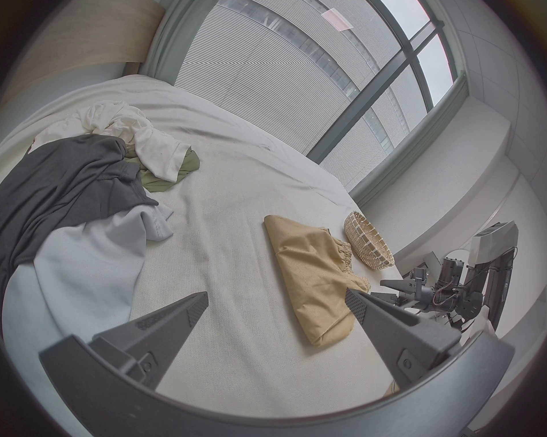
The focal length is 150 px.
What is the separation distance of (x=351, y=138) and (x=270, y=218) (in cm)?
142.6

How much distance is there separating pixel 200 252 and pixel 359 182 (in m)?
1.935

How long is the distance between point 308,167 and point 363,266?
0.709m

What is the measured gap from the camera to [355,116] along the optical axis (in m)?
1.043

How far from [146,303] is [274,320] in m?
0.168

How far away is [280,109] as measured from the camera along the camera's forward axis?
102.9 centimetres

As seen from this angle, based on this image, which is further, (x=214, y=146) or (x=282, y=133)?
(x=282, y=133)

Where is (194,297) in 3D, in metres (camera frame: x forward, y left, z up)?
(0.079, 0.049, -0.049)

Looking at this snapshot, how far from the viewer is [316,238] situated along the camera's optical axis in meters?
0.316

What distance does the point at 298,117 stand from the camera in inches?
43.73

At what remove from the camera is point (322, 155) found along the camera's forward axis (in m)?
1.306

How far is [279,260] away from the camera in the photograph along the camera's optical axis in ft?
0.825

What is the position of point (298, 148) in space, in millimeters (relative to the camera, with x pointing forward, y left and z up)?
(1331, -241, 673)

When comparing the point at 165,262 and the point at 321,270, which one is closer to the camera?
the point at 165,262

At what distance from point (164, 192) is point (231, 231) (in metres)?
0.136

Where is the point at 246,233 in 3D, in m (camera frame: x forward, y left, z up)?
(0.271, 0.050, -0.028)

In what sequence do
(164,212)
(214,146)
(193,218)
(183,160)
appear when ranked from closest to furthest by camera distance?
(164,212)
(193,218)
(183,160)
(214,146)

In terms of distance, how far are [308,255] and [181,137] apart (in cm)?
42.6

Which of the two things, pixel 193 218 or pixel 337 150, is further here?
pixel 337 150

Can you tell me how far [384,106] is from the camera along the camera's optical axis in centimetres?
99.0

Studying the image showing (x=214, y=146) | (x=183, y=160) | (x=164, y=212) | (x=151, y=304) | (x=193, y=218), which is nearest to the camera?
(x=151, y=304)

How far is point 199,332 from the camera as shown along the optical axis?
0.425 feet

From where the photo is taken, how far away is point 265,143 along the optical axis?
2.438 ft
